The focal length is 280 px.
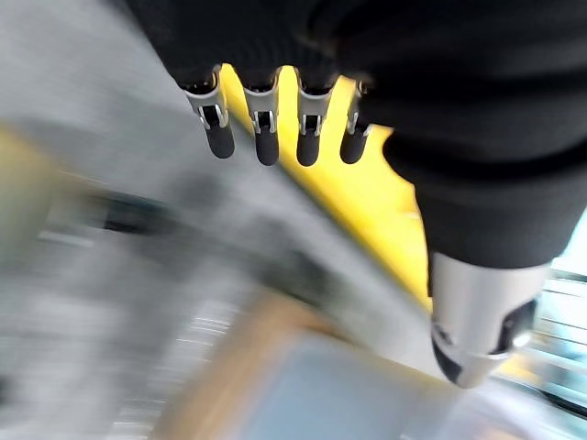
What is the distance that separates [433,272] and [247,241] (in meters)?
0.470

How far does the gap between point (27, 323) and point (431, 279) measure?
1.757 feet

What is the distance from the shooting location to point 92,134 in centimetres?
45.1

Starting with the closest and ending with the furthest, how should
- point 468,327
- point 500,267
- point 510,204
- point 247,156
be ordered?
point 510,204
point 500,267
point 468,327
point 247,156

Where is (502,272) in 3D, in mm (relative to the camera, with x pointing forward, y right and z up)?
(103, 75, -17)

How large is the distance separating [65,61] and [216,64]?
55.0 centimetres

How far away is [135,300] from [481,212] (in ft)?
1.704

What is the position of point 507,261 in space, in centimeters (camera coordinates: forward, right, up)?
(9.8, 7.3, -1.2)

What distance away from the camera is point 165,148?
1.643 feet

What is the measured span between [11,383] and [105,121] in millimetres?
413

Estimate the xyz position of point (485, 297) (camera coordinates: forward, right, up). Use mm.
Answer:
(119, 79, -30)

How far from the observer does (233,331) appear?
0.546 metres

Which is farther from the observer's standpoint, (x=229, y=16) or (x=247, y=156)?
(x=247, y=156)

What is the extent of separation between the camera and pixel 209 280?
0.528 m

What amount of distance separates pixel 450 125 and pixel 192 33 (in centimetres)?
6.3

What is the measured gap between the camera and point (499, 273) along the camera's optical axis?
0.341ft

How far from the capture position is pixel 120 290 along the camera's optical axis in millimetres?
452

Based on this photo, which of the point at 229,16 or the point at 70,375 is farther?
the point at 70,375

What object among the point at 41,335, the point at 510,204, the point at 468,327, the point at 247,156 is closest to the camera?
the point at 510,204

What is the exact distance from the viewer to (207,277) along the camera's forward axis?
0.527m

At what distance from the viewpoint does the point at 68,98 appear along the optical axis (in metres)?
0.439

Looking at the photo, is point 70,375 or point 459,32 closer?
point 459,32

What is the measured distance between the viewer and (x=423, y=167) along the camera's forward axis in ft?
0.262
